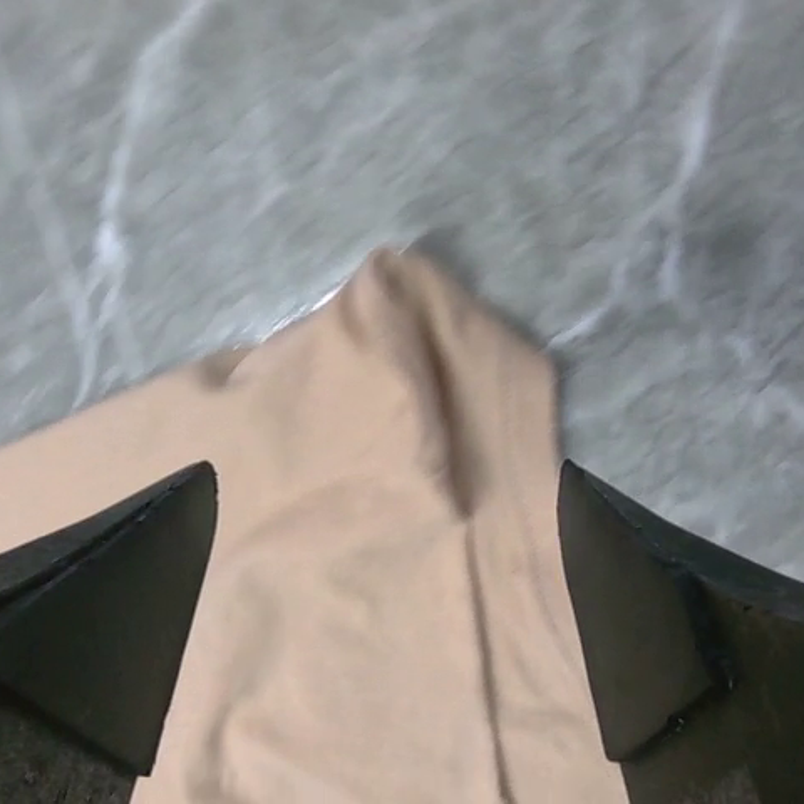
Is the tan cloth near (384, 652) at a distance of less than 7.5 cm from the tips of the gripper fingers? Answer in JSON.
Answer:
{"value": false}
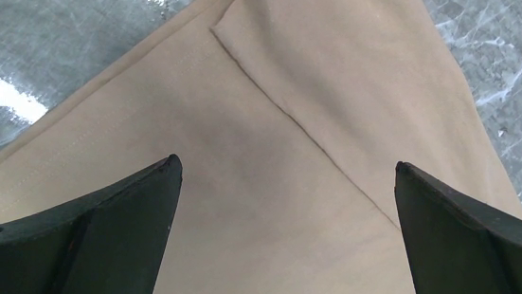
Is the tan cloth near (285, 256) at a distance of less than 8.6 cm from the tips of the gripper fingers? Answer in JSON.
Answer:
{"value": false}
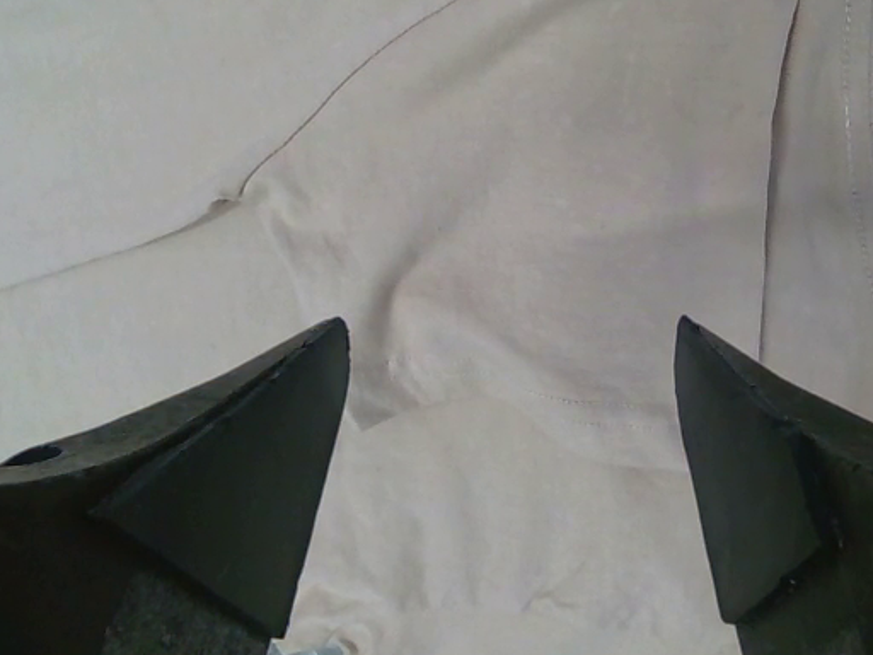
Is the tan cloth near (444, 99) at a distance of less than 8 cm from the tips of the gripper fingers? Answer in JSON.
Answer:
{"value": false}
